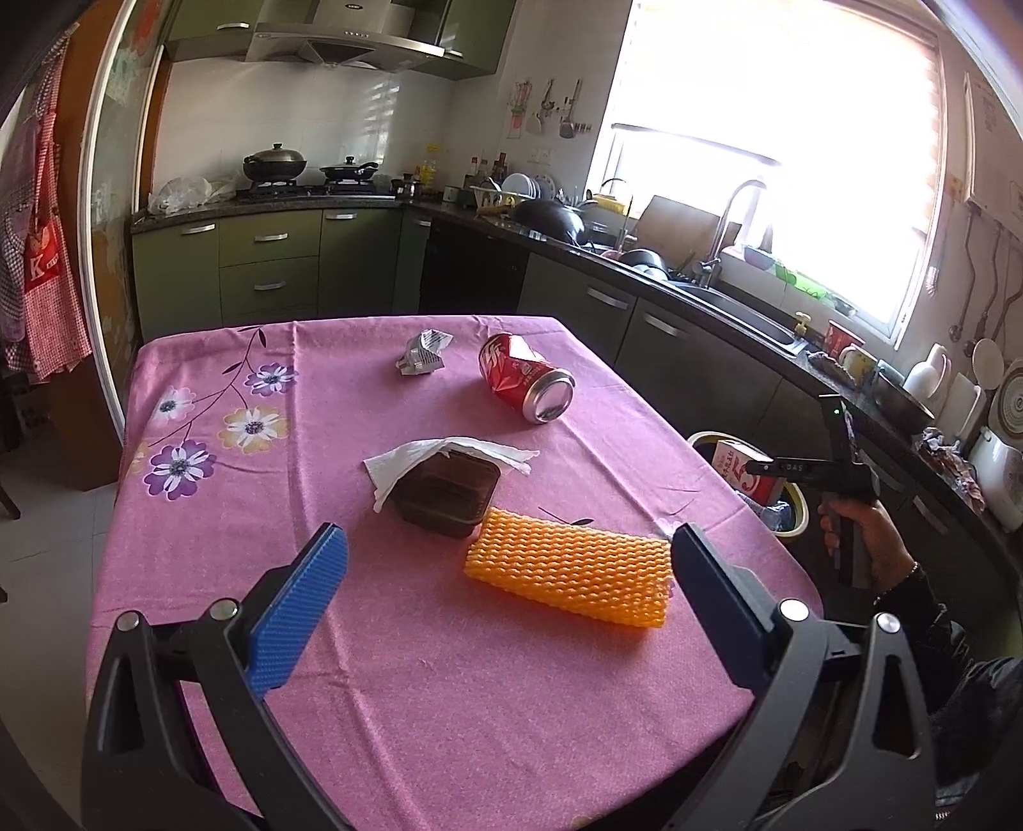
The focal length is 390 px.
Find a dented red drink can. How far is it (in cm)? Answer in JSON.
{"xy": [528, 379], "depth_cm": 38.2}
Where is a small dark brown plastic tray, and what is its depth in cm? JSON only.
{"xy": [447, 494], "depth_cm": 28.2}
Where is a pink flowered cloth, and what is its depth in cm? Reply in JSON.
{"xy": [447, 690], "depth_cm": 17.7}
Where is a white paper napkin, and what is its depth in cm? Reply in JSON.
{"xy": [410, 460], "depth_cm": 25.1}
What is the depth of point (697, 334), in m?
0.82
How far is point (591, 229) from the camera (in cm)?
140.4
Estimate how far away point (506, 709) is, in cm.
17.3
